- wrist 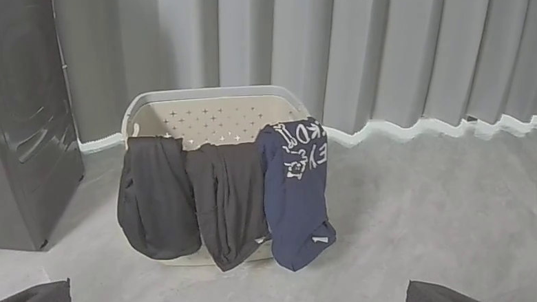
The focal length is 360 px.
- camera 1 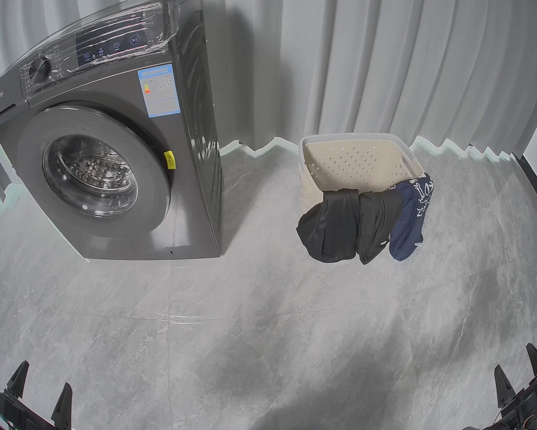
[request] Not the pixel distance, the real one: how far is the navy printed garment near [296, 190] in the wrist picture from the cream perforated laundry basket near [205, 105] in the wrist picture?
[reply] A string stretched from the navy printed garment near [296, 190] in the wrist picture to the cream perforated laundry basket near [205, 105] in the wrist picture would measure 34.6 cm.
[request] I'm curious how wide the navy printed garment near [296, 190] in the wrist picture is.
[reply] In reality, the navy printed garment near [296, 190] in the wrist picture is 12.3 cm wide.
